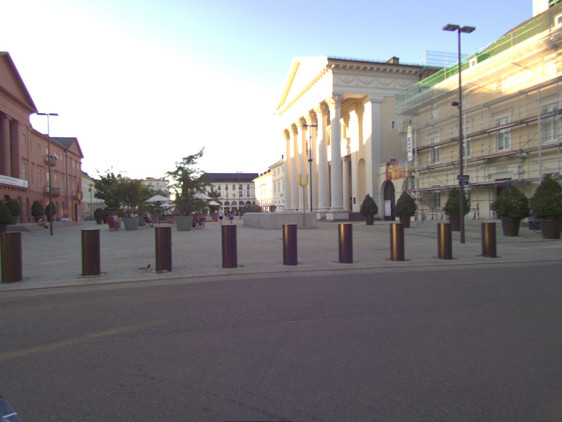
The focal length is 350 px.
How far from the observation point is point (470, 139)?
30.5 m

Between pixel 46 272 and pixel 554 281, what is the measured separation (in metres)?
11.1

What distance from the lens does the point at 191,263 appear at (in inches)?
356

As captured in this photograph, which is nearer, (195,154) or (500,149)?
(195,154)

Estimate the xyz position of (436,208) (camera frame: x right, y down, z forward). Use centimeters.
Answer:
(1386, -26, 3233)

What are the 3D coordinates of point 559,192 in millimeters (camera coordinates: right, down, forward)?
(13321, -871, 17690)

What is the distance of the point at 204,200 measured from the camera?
30779mm

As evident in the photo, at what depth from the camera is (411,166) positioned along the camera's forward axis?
127ft

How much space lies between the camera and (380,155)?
44.8 metres

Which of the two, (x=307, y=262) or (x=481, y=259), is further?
(x=481, y=259)

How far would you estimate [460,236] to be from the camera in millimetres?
20678

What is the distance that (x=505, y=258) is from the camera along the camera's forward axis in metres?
10.2

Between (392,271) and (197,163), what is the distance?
19122 mm

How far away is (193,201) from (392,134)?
1170 inches

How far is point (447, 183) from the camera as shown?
33116 millimetres

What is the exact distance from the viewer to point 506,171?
89.6 feet

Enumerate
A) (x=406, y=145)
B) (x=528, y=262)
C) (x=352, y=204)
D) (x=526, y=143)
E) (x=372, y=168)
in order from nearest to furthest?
(x=528, y=262)
(x=526, y=143)
(x=406, y=145)
(x=372, y=168)
(x=352, y=204)

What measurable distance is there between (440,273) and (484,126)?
2552 cm

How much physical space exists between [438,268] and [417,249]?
4431 mm

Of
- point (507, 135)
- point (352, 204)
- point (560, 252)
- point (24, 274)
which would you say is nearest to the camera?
point (24, 274)

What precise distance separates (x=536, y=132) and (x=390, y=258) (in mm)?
21893

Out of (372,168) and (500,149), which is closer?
(500,149)

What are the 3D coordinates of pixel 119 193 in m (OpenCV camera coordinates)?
(-13.93, -1.43, 29.44)
